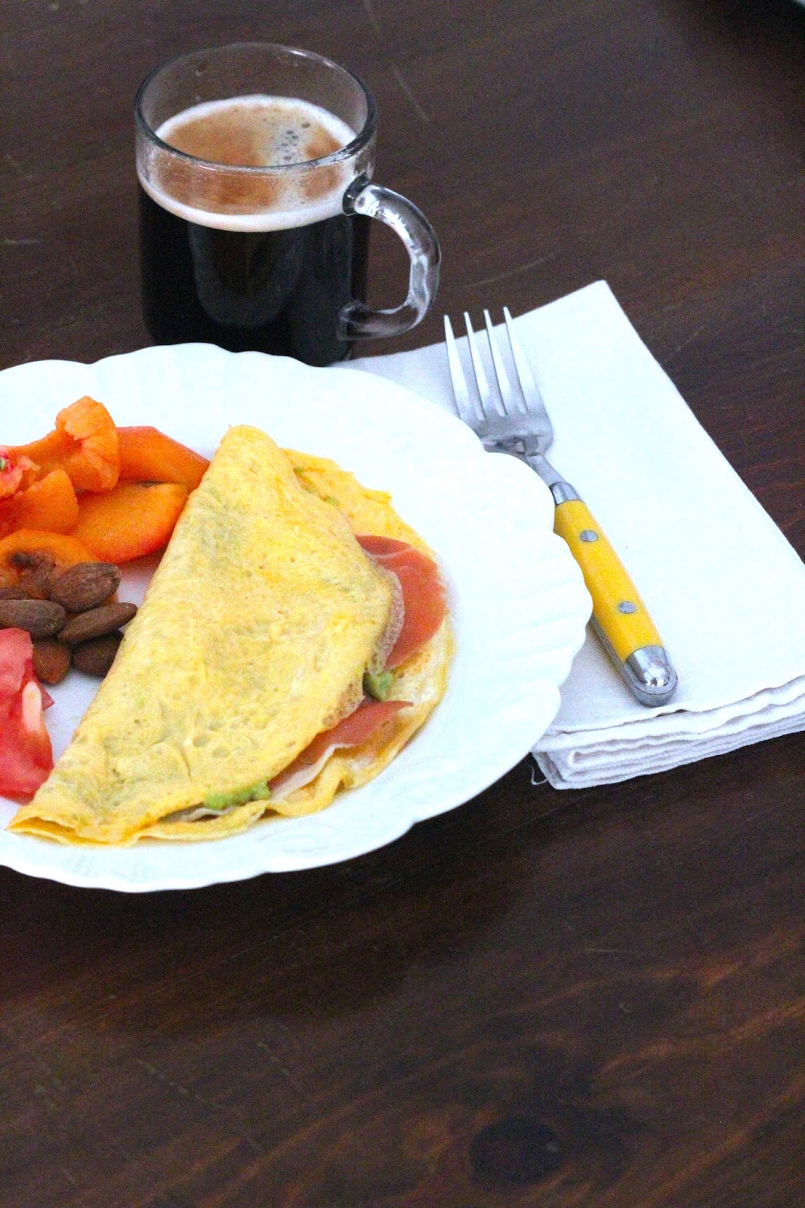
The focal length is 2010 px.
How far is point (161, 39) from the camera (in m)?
0.971
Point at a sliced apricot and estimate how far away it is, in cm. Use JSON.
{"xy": [130, 519], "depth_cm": 72.8}
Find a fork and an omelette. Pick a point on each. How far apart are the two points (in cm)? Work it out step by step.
Fork: pixel (572, 513), depth ≈ 73.1 cm
Omelette: pixel (249, 662), depth ≈ 68.3 cm
Offset across the image ≈ 12.5 cm
Depth offset = 73.1 - 68.3 = 4.8 cm
Distance = √(offset across the image² + depth offset²) = √(12.5² + 4.8²) = 13.4 cm
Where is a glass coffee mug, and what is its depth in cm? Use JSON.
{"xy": [266, 204], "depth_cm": 73.7}
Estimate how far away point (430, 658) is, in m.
0.679
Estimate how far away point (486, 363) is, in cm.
81.3
